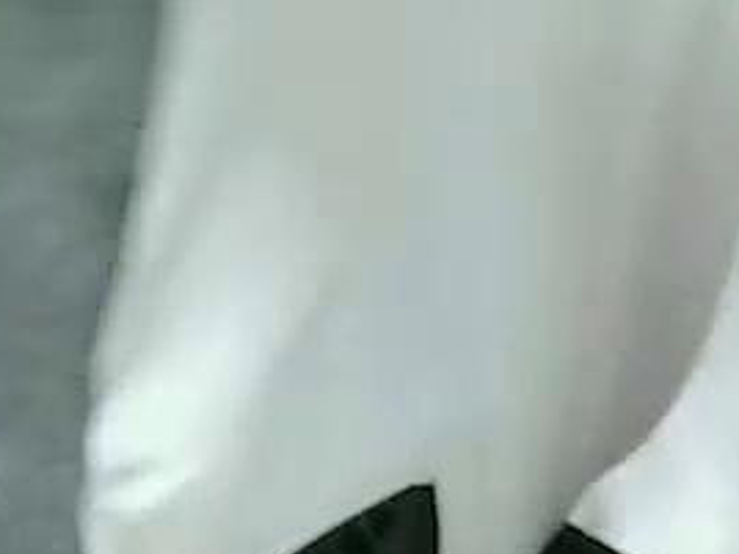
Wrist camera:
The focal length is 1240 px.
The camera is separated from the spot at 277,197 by 9.1 in.
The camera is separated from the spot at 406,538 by 4.8 in.
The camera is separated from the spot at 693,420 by 8.8 in.
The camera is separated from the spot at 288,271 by 9.2 in.
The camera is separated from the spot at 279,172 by 9.1 in.
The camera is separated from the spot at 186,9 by 9.3 in.
